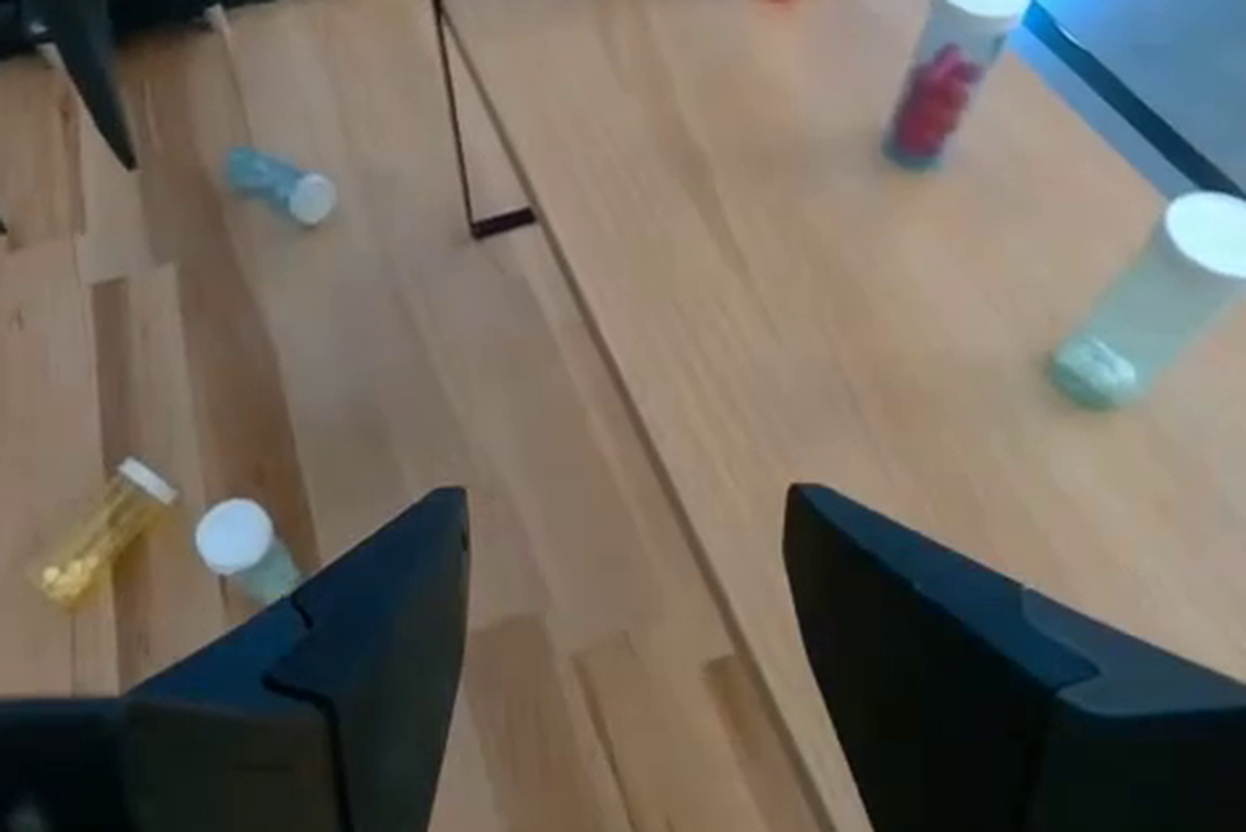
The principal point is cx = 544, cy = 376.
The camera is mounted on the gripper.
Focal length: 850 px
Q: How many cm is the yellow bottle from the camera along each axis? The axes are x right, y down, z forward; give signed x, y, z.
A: (-18.6, 5.6, 37.0)
